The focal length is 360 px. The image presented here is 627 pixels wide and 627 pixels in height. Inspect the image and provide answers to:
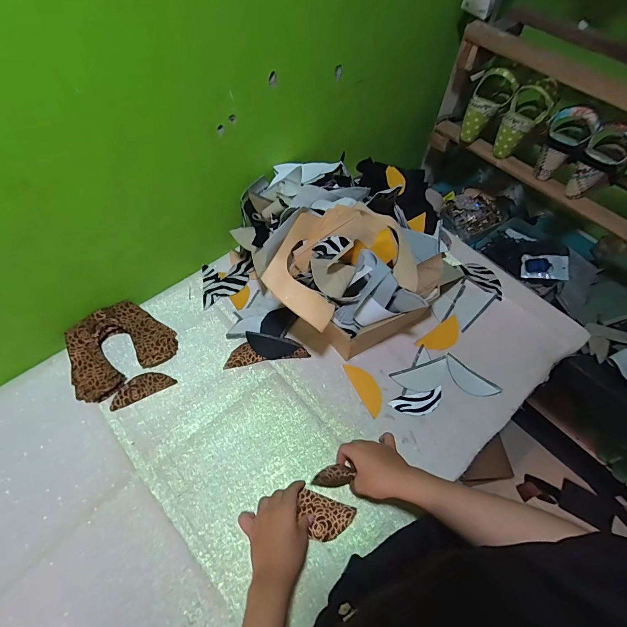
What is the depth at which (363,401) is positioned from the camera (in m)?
0.62

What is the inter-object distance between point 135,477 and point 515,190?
120.4cm

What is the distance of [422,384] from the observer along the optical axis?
640 millimetres

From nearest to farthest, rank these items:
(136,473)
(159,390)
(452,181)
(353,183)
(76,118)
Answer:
(76,118) < (136,473) < (159,390) < (353,183) < (452,181)

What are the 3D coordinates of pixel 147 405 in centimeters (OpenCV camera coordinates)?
(-27.8, 15.3, 59.9)

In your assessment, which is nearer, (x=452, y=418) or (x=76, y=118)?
(x=76, y=118)

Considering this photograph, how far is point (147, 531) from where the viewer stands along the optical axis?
1.670 ft

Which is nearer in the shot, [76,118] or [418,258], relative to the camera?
[76,118]

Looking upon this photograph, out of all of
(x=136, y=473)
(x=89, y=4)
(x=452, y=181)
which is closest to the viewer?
(x=89, y=4)

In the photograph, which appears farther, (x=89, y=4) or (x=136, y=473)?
(x=136, y=473)

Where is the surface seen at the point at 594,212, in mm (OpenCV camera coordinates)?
(549, -198, 700)

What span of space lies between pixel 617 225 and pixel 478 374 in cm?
38.8

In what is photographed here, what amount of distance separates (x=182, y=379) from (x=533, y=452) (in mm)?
1271

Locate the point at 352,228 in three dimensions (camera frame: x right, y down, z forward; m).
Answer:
(0.061, -0.132, 0.557)

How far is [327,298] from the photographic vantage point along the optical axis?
551 mm

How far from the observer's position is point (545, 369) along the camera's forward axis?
26.67 inches

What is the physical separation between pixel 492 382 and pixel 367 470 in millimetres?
313

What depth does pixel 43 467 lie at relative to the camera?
0.55m

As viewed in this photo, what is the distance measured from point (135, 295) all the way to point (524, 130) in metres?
0.82

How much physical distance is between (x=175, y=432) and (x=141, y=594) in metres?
0.21

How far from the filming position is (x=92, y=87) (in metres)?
0.45

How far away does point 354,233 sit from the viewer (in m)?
0.56

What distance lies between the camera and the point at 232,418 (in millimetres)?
596
